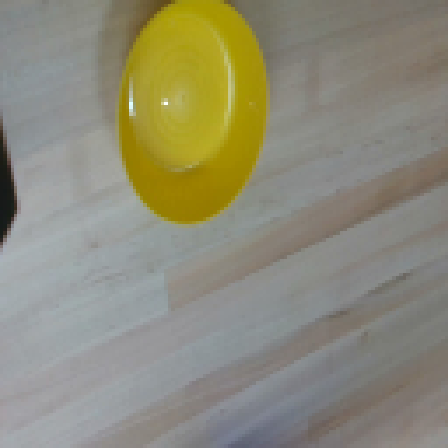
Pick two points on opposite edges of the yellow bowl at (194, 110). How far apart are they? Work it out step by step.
Actual size ≈ 11.5 cm
Edge pixels: (120, 112), (264, 112)
Size in pixels = 264 - 120 = 144 px
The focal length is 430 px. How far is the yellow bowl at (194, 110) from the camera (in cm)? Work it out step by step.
Distance from the camera = focal length · actual size / size in pixels = 430 · 11.5 / 144 = 34.3 cm
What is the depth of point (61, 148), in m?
0.334
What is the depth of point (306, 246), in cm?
44.6
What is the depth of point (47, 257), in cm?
35.5
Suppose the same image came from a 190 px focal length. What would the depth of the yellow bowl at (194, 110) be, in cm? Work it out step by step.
Distance from the camera = focal length · actual size / size in pixels = 190 · 11.5 / 144 = 15.2 cm
